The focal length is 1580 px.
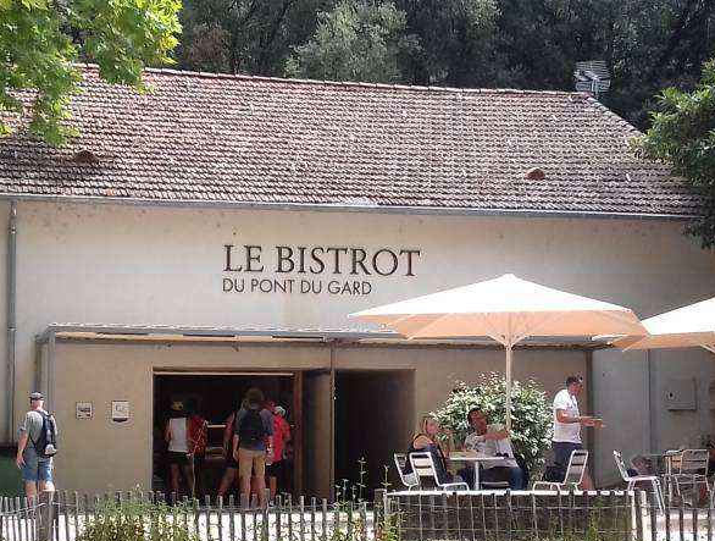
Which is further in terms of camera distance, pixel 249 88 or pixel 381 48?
pixel 381 48

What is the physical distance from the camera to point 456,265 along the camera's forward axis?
2188 cm

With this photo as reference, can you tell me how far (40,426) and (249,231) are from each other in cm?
520

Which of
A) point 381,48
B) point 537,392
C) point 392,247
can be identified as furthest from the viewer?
point 381,48

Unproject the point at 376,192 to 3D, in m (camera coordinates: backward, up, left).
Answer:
(-21.63, 1.07, -0.26)

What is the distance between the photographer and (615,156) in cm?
2370

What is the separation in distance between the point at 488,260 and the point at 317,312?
2.51m

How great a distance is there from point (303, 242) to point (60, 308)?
3369 millimetres

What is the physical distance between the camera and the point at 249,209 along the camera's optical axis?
21.0 m

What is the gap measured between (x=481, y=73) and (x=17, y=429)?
1765 centimetres

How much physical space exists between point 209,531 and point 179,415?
10.2m

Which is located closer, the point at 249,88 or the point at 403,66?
the point at 249,88

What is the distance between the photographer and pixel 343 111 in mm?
24427

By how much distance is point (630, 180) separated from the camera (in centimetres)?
2293

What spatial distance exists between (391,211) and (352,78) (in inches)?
473

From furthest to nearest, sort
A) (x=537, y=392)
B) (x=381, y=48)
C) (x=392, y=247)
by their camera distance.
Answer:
(x=381, y=48), (x=392, y=247), (x=537, y=392)

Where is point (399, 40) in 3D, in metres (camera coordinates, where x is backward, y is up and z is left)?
(-34.54, 5.02, -0.92)

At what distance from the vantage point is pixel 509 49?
118 ft

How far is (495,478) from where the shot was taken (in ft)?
51.4

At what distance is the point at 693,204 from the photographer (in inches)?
880

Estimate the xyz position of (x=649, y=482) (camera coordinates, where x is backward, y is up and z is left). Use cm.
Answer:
(-1770, -238, -328)

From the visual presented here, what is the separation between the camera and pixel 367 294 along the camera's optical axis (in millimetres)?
21545
